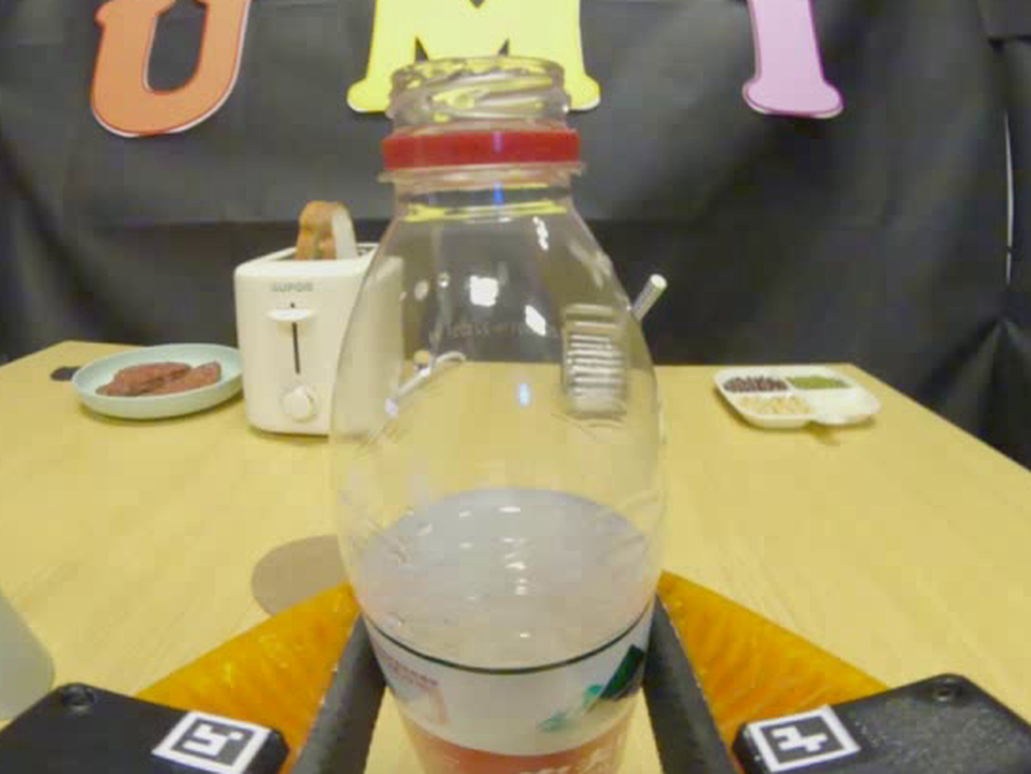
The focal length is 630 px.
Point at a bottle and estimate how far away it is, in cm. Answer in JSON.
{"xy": [494, 408], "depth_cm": 8.8}
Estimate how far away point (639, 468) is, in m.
0.10
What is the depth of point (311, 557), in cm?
34.6
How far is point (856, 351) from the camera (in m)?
0.83
